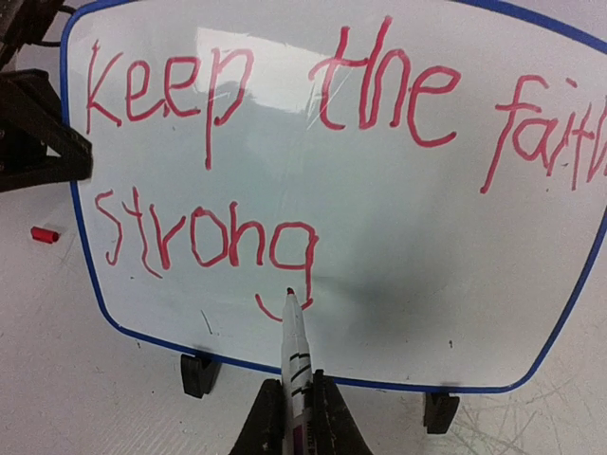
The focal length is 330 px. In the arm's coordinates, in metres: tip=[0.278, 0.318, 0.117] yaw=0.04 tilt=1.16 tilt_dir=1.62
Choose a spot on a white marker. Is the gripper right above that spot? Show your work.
White marker: pixel (295, 342)
Going straight down, the gripper lands at: (303, 394)
Gap right in the picture ≈ -0.002 m
Gap up in the picture ≈ 0.019 m
Picture right, in the arm's axes = (cos(yaw), sin(yaw)) = (cos(0.04), sin(0.04)) = (0.999, 0.040)
Picture up, in the arm's axes = (-sin(yaw), cos(yaw)) = (-0.040, 0.999)
Move = gap right · picture right + gap up · picture up = -0.002 · (0.999, 0.040) + 0.019 · (-0.040, 0.999) = (-0.003, 0.019) m
Goal = tip + move = (0.278, 0.318) + (-0.003, 0.019) = (0.275, 0.337) m
Length of the move = √((-0.003)² + 0.019²) = 0.019 m
Lined up (within 0.02 m)? 0.019 < 0.02, so yes
